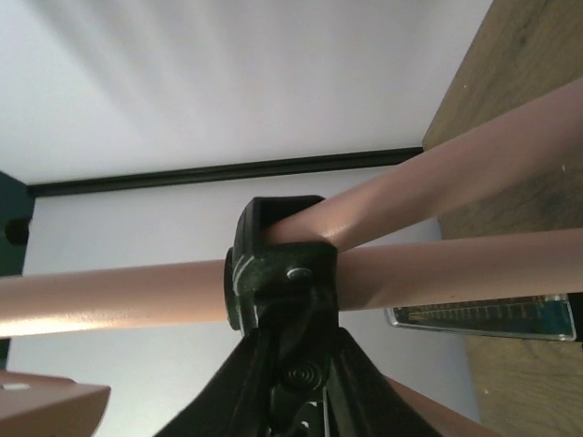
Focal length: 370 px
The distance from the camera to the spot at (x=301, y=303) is 8.8 centimeters.
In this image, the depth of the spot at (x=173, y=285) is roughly 10.7 centimeters.
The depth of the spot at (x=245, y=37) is 51.7 centimeters.
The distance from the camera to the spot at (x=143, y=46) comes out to 51.7 centimeters.
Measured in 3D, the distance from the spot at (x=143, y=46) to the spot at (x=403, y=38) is 37.7 centimeters.
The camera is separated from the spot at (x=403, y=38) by 53.2 centimeters.
